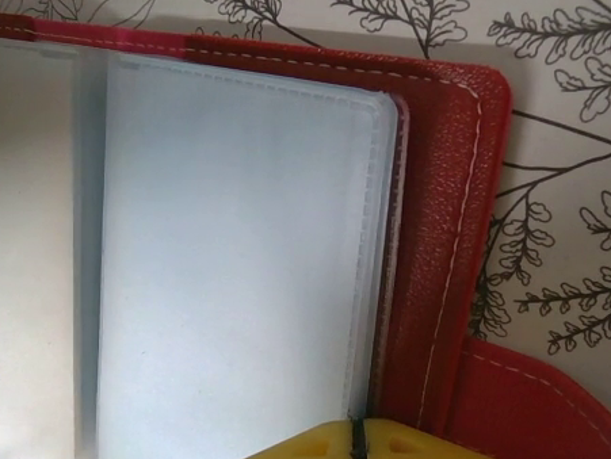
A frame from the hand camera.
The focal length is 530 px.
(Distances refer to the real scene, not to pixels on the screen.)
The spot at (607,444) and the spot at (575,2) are 2.5 inches apart.
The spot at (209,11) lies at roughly 3.9 inches from the camera.
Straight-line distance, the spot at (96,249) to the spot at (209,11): 2.2 inches.
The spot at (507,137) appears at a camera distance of 3.0 inches.
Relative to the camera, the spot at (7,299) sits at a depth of 5.0 inches.
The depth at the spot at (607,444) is 2.9 inches.
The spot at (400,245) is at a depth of 3.4 inches.
